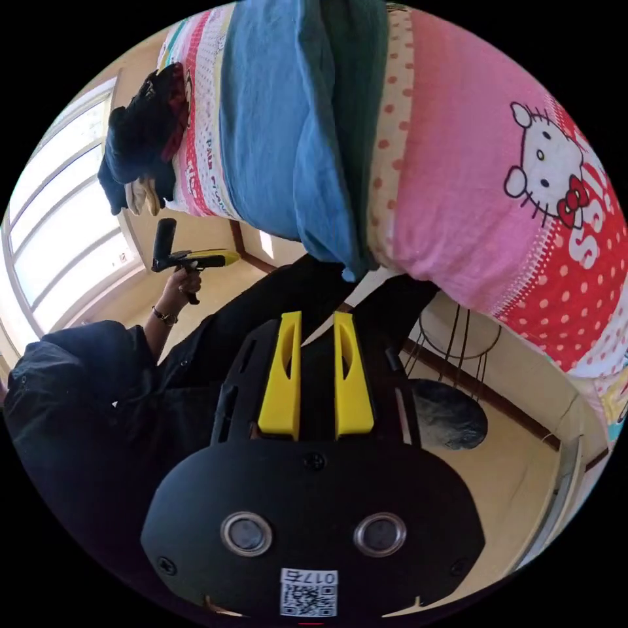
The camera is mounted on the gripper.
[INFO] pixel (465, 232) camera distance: 9.3cm
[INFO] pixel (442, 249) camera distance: 11.4cm
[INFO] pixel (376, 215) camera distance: 13.4cm
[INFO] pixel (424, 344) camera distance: 83.5cm
